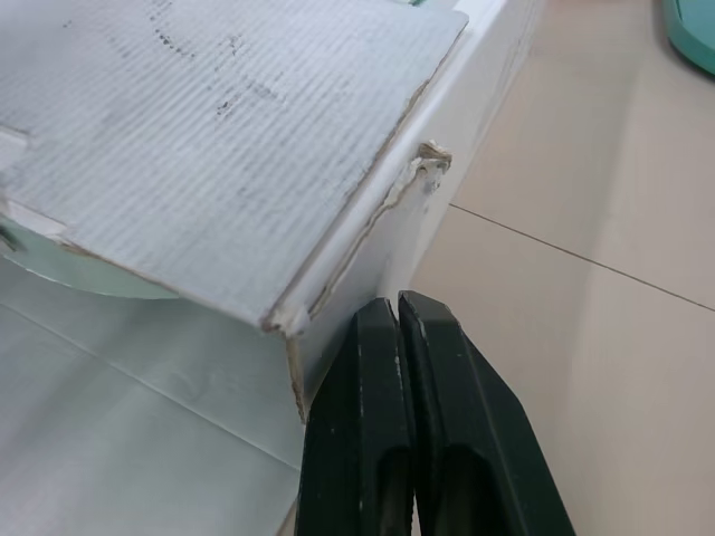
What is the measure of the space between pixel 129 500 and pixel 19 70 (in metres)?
0.104

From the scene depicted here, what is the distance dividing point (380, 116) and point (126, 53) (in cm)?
5.6

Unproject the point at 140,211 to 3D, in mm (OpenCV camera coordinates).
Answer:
(-33, -9, 66)

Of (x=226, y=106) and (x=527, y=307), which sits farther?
(x=527, y=307)

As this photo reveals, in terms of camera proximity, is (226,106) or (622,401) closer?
(226,106)

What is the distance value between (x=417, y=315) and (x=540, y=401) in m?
0.078

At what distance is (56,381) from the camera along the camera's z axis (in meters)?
0.132

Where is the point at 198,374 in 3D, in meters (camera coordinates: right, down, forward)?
(-0.048, 0.032, 0.134)

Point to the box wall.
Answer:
(419, 225)

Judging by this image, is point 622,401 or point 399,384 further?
point 622,401

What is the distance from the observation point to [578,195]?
19.1 centimetres

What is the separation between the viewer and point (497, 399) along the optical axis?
66 millimetres

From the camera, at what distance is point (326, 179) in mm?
69

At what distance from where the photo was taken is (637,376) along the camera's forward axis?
0.141 meters

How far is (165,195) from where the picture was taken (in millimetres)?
68

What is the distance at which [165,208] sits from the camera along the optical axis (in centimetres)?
6.7

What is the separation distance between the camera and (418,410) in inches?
2.59

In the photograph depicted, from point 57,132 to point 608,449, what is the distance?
0.510ft
